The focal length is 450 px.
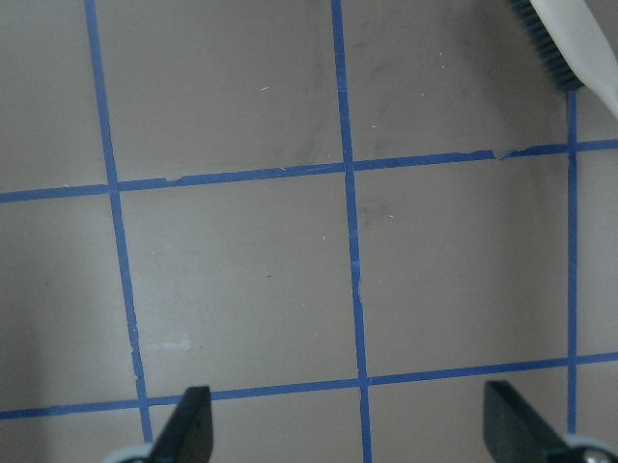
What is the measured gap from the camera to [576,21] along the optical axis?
0.403 metres

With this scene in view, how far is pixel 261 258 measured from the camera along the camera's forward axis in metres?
0.477

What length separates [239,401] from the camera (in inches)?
19.62

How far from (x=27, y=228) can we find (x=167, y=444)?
1.449 feet

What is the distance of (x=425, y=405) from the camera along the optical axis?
0.506 m

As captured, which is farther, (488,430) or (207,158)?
(207,158)

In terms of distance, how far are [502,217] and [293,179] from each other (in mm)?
227

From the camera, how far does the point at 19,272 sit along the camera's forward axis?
1.544ft

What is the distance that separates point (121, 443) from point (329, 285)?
0.967 ft

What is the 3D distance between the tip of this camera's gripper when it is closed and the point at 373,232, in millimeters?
326

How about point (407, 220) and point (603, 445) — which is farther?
point (603, 445)

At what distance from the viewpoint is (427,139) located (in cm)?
46.5

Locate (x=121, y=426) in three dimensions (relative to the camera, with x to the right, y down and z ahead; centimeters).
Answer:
(-21.1, 21.6, 49.8)

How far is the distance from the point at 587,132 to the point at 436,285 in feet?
0.736

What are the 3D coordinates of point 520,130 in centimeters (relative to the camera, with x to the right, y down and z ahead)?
(22.0, -10.7, 46.7)

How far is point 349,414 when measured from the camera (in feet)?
1.656

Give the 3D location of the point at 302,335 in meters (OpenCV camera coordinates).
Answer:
(-0.008, 0.112, 0.490)

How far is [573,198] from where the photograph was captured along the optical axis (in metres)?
0.478

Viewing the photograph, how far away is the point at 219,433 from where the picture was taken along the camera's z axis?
0.503 meters

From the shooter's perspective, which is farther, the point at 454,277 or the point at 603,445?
the point at 603,445

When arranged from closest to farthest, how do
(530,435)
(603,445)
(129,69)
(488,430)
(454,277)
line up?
(530,435) < (488,430) < (129,69) < (454,277) < (603,445)

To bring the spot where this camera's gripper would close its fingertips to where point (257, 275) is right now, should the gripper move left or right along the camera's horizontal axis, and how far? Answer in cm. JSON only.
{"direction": "left", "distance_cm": 6.9}

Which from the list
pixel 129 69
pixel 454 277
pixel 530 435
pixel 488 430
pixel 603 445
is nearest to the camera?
pixel 530 435

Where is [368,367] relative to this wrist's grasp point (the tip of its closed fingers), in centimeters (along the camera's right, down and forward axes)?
(5.2, 9.2, 33.7)

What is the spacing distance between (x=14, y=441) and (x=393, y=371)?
1.409ft

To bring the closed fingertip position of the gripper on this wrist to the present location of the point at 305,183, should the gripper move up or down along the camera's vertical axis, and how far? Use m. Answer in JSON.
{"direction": "up", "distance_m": 0.109}

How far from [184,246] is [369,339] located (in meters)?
0.223
